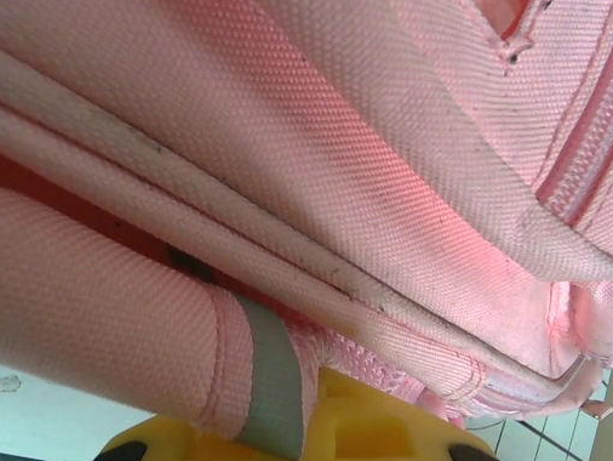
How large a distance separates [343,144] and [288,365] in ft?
0.111

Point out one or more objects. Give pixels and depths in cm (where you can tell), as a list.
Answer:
- grey band (270, 379)
- padded strap (58, 300): 5.1 cm

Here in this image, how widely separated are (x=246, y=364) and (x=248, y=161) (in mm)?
28

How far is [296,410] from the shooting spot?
2.47 inches

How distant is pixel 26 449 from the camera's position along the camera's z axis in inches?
5.90

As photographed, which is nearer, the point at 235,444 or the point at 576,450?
the point at 235,444

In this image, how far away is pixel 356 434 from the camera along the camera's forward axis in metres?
0.073

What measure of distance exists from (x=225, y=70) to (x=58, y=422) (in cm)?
14.4

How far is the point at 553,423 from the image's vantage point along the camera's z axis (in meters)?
0.505

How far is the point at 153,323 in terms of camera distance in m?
0.056

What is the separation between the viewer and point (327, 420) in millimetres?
71

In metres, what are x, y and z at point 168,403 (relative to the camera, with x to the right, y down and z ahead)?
(-0.016, 0.021, 0.057)

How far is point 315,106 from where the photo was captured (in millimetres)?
71

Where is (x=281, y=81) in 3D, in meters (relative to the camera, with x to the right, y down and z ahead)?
(-0.004, -0.021, 0.068)

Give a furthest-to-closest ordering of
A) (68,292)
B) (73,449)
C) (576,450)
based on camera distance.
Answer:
(576,450) → (73,449) → (68,292)

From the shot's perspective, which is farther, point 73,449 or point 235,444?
point 73,449

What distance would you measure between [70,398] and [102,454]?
0.113 m

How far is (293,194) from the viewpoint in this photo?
0.238 ft
